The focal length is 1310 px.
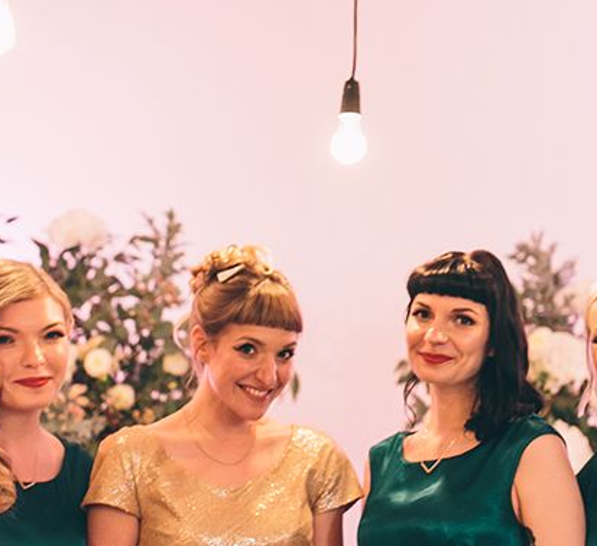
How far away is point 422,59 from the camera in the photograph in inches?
231

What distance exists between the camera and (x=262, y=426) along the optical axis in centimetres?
351

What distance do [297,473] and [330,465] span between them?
3.7 inches

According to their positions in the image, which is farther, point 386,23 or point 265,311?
point 386,23

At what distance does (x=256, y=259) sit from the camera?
339cm

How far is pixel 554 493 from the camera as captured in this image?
10.2ft

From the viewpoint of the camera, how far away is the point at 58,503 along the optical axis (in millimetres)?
3127

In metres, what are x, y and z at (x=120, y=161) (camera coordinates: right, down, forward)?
(-0.80, -0.50, 5.91)

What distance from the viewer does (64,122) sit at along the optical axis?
596cm

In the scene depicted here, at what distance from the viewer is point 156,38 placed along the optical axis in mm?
5961

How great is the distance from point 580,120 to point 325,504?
9.65ft

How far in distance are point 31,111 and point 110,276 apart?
1.83 meters

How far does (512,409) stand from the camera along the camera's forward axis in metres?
3.25

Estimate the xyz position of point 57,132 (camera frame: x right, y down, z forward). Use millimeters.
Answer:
(-1093, -637, 5955)

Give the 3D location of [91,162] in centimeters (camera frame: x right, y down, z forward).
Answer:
(-93, -50, 592)

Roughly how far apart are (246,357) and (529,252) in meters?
1.33

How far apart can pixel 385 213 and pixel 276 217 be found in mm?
480

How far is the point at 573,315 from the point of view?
4191mm

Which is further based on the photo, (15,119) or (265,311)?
(15,119)

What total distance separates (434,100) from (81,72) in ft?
5.23

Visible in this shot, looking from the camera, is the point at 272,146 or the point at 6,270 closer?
the point at 6,270
